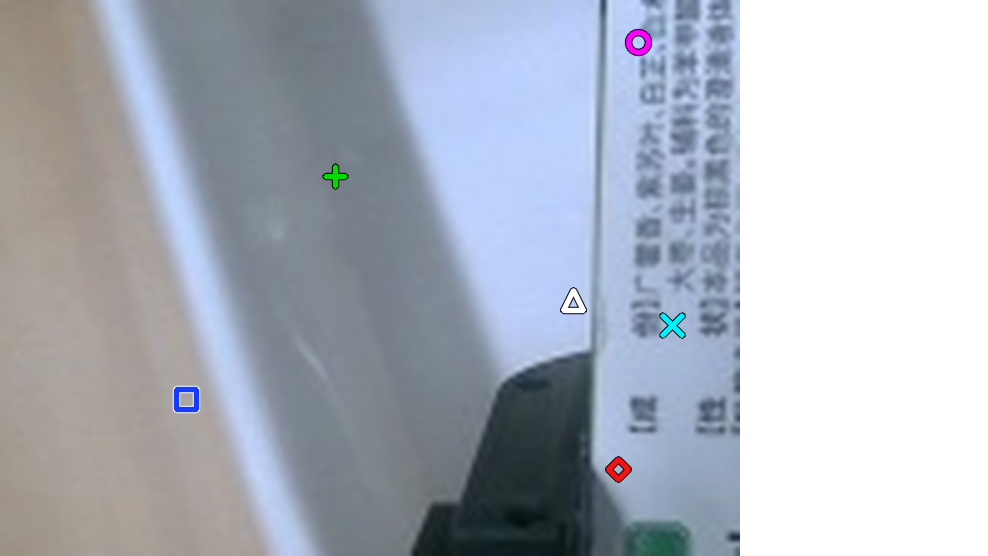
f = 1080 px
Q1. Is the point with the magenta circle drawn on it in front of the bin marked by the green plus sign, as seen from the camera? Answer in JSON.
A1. {"value": true}

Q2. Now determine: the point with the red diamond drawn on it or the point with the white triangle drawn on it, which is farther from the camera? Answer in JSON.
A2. {"value": "point with the white triangle drawn on it"}

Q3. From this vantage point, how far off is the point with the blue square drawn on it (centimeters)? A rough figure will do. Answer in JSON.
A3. {"value_cm": 35}

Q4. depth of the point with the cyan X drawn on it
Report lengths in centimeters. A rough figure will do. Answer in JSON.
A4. {"value_cm": 9}

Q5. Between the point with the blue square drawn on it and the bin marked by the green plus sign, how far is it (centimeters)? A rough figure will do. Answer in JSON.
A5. {"value_cm": 8}

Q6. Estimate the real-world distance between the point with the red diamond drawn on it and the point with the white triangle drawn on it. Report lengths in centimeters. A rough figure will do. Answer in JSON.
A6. {"value_cm": 25}

